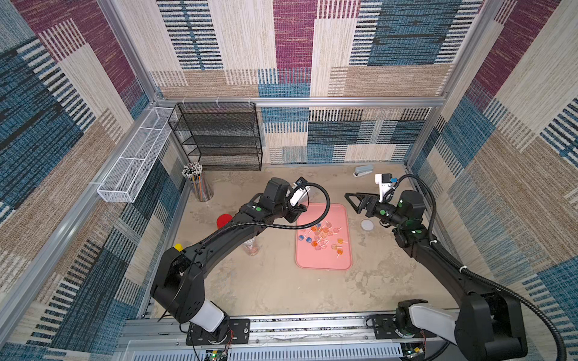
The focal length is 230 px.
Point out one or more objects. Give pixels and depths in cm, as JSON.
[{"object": "white jar lid", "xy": [366, 224], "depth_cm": 100.5}, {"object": "cup of coloured pencils", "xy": [194, 171], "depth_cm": 95.9}, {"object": "black wire shelf rack", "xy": [218, 136], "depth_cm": 112.5}, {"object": "white wire mesh basket", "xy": [153, 129], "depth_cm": 89.4}]
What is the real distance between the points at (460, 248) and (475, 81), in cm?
62.6
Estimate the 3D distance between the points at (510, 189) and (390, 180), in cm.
35.6
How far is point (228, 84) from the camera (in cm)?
91.7
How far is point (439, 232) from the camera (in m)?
1.028
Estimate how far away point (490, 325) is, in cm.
40.7
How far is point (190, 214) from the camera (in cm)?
104.9
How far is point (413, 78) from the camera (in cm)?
91.8
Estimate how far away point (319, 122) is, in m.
1.080
